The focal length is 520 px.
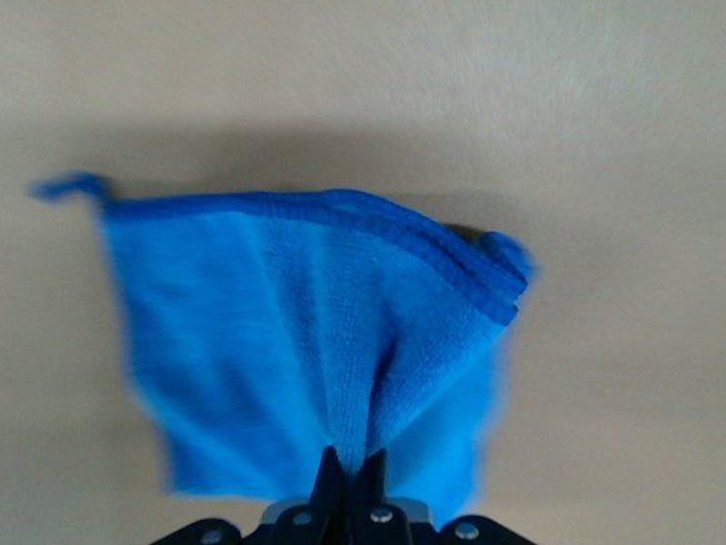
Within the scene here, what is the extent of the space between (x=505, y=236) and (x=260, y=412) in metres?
0.124

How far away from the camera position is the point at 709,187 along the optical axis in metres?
0.197

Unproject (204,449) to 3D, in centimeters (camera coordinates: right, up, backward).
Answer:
(-6.7, -7.6, -22.0)

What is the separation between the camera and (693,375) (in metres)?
0.217

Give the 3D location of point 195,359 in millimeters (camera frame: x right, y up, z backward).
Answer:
(-69, -36, -215)

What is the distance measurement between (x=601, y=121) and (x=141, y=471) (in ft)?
0.826

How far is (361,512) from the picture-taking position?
0.388 feet

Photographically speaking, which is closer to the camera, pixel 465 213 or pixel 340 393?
pixel 340 393

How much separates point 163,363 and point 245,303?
0.048 m

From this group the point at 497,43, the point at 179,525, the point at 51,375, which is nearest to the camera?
the point at 497,43

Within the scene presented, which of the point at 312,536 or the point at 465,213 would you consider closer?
the point at 312,536

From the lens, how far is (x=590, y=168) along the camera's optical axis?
0.198m

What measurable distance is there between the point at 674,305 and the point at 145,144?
22.5cm

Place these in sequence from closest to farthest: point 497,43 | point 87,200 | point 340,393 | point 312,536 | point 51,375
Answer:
point 312,536
point 340,393
point 497,43
point 87,200
point 51,375

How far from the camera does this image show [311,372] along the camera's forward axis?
16.9 cm

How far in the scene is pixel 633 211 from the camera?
7.91 inches

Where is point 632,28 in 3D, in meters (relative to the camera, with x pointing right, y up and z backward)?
(0.098, 0.089, -0.184)

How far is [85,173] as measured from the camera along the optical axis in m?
0.209

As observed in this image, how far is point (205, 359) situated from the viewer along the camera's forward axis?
0.702 feet

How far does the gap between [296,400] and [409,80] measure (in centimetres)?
13.3

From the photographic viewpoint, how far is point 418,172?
0.202 metres

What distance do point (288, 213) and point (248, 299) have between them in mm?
45
